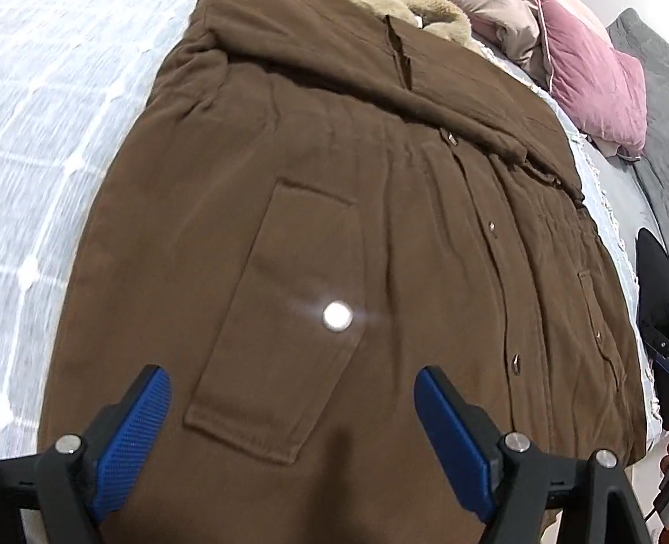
Question: Where along the depth axis is pixel [200, 131], counting from the camera? (Unit: millimetres)
Answer: About 188 millimeters

Question: What's the z-distance of the long brown coat near [362, 237] from the camera? (Unit: millimetres)
Answer: About 202 millimeters

Question: Tell me which of the beige fur collar near [397, 0] and pixel [243, 36] is more distant from the lens.
Answer: The beige fur collar near [397, 0]

Question: how far between pixel [193, 537] and the beige fur collar near [397, 0]
(Unit: millimetres)
Answer: About 567 millimeters

Question: Give the depth of pixel [474, 248] relative to the camera. (Unit: millimetres)
Answer: About 245 millimeters

Question: Can you tell if pixel [154, 36] is closer to the camera than pixel [193, 537]? Reply YES or NO.
Answer: NO

Question: From this vantage point, how far off is pixel [37, 400]? (Unit: millimetres)
Answer: About 101 millimeters

